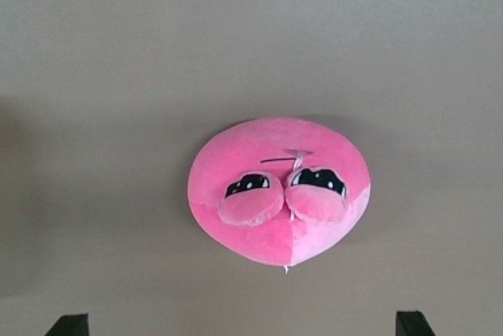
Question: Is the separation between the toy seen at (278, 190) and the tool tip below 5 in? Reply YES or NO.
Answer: NO

